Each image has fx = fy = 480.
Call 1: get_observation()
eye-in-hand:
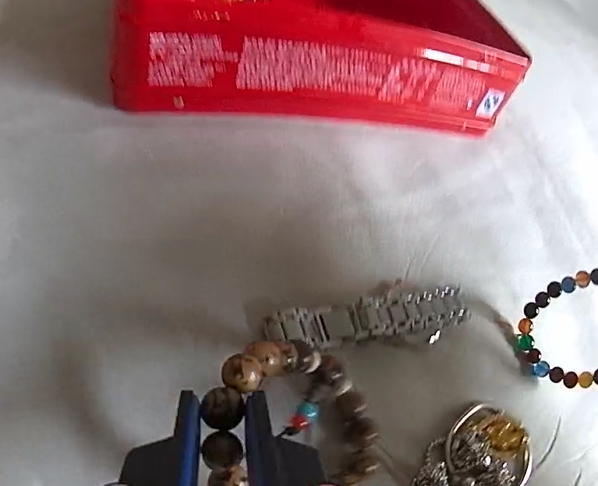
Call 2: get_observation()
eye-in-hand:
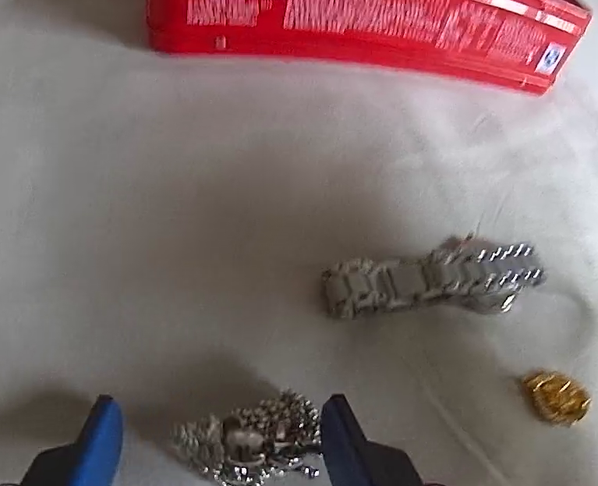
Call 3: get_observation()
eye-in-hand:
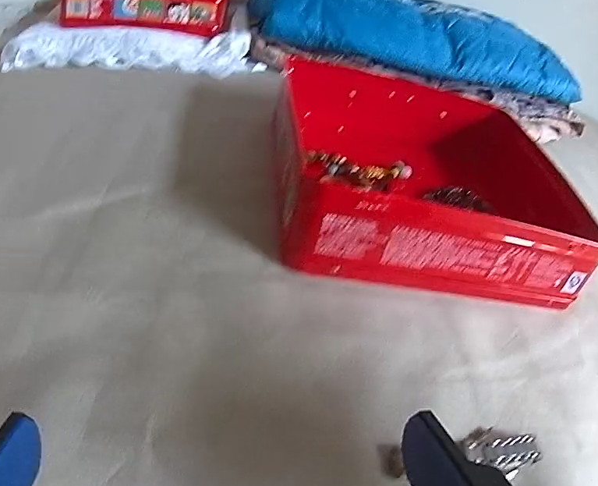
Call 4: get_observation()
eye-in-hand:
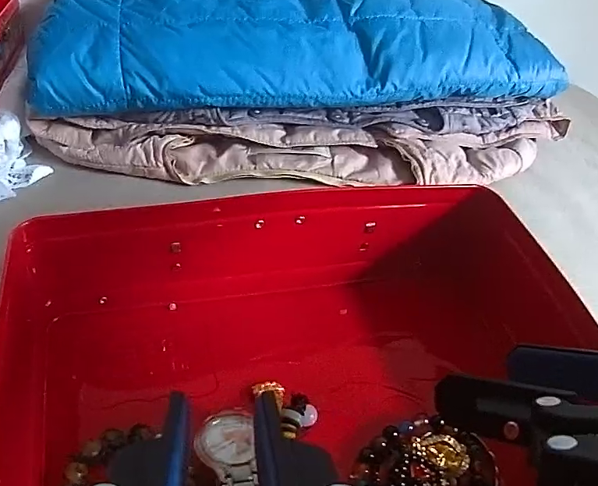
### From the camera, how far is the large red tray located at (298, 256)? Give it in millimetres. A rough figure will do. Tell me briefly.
About 252 mm.

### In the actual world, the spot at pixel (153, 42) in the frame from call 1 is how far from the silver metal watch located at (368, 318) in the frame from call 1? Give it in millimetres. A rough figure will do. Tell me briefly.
Somewhere around 152 mm.

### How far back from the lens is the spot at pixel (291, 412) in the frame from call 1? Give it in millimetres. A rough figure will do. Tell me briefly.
Close to 167 mm.

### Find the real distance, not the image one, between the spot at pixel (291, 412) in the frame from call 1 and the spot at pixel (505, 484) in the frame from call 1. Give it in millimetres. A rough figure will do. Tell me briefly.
Somewhere around 100 mm.

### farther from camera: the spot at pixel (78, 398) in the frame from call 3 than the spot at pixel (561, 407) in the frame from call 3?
No

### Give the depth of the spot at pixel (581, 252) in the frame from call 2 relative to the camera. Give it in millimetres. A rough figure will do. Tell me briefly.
Roughly 202 mm from the viewpoint.

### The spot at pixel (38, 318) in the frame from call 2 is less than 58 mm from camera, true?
No

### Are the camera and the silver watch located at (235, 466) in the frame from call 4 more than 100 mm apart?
Yes

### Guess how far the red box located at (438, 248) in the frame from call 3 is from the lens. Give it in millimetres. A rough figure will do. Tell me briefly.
298 mm.

